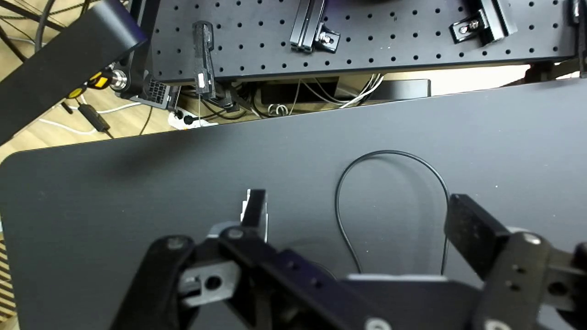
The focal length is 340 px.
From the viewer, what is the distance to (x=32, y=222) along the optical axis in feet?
1.77

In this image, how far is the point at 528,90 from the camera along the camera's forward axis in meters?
0.47

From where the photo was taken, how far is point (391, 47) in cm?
47.2

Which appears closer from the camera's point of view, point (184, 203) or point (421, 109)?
point (421, 109)

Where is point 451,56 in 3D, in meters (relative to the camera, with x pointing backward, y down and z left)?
(-0.467, -0.153, -0.216)

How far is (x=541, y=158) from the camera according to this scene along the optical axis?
472 mm

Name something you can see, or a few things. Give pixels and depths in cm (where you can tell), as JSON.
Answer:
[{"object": "plug", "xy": [244, 211]}, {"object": "cable", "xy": [337, 202]}, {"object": "perforated black platform", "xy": [367, 50], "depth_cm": 47.5}]

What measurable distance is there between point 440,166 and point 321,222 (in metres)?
0.19

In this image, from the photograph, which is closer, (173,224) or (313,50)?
(313,50)

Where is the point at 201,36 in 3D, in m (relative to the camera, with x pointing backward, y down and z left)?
(-0.459, -0.177, 0.128)

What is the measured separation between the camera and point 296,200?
50.4 centimetres

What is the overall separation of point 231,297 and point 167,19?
488mm

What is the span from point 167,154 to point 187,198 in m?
0.07

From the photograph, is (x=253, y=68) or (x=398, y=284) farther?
(x=253, y=68)

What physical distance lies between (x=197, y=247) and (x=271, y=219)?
1.304 ft

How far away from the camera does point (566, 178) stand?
47.1cm

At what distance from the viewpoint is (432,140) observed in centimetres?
48.3

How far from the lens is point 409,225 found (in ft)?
1.62
